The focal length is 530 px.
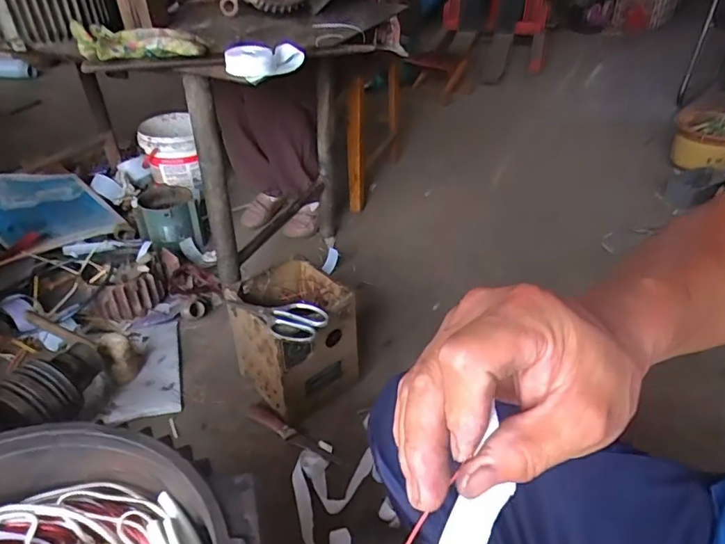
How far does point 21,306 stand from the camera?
4.212 ft

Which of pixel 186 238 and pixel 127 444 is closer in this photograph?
pixel 127 444

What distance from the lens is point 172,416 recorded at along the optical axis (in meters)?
1.068

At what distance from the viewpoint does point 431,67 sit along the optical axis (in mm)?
2270

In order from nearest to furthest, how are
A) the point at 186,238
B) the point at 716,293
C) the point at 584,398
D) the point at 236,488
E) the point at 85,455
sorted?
the point at 584,398 < the point at 716,293 < the point at 236,488 < the point at 85,455 < the point at 186,238

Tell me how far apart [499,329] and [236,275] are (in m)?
1.013

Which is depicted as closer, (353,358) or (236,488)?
(236,488)

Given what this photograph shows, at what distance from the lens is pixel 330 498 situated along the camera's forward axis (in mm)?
913

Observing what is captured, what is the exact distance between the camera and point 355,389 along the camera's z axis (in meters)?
1.107

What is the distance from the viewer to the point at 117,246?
1.529 m

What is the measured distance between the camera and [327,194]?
1510 mm

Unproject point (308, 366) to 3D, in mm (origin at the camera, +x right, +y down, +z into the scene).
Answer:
(-104, 183, 1012)

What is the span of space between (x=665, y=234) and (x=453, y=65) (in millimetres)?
2107

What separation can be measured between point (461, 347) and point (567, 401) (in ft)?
0.167

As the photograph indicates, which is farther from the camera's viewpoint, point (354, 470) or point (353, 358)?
point (353, 358)

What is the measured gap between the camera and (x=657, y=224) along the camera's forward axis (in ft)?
5.288

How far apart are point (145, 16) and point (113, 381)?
75.2cm

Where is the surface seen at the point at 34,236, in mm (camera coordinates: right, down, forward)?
(-908, -99, 1454)

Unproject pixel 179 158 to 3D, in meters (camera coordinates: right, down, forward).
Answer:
(-0.606, -0.374, 1.736)

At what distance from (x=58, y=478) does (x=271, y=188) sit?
4.123 ft

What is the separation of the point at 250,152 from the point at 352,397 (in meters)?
0.844

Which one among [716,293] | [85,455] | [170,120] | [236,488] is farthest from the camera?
[170,120]

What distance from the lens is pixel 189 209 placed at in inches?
59.53
